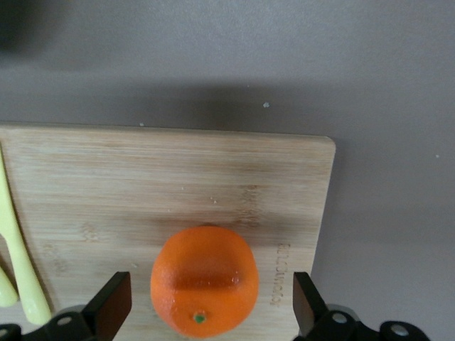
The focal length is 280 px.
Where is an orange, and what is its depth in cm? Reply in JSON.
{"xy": [205, 278], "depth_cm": 16.7}
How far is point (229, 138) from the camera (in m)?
0.185
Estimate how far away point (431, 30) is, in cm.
16.9
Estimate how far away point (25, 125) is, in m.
0.187
